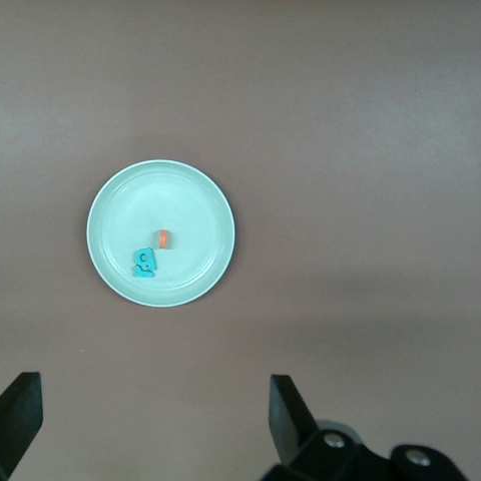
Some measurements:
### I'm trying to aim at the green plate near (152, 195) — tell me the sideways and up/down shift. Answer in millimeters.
29mm left, then 80mm up

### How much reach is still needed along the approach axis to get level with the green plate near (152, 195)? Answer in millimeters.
About 379mm

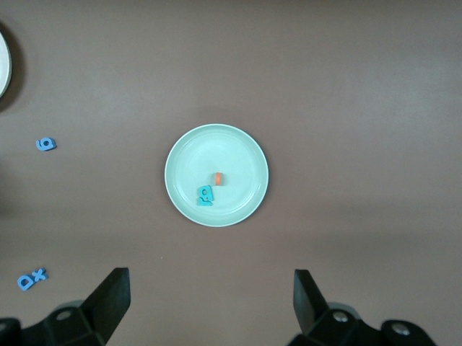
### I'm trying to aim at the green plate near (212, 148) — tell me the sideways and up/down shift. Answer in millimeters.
25mm left, then 66mm up

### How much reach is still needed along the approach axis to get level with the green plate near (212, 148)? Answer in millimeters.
About 392mm

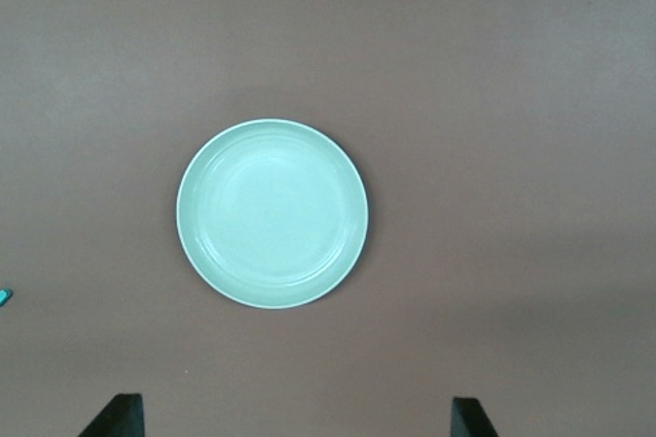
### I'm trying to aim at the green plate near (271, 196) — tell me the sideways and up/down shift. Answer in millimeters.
54mm left, then 38mm up

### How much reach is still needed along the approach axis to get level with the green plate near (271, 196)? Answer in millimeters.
About 401mm

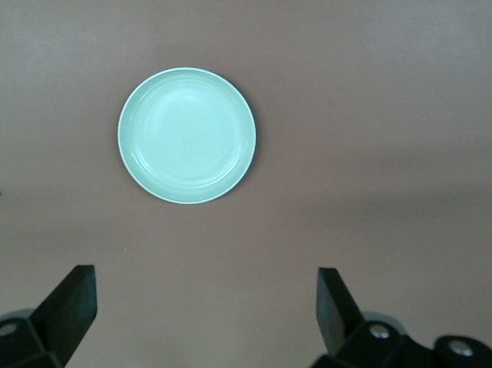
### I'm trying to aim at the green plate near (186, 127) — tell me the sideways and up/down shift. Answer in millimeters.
57mm left, then 31mm up

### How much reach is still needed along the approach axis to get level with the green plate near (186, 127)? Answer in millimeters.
About 401mm

